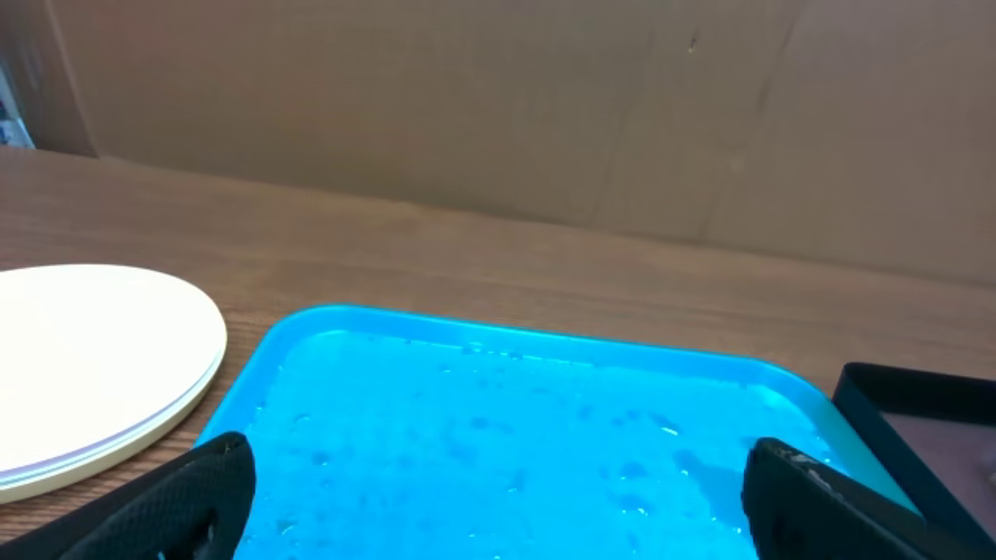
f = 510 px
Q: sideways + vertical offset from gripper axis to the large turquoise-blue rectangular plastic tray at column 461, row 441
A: It's 2.3 cm left and 14.5 cm down.
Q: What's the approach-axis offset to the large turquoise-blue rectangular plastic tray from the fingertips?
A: Still 15.8 cm.
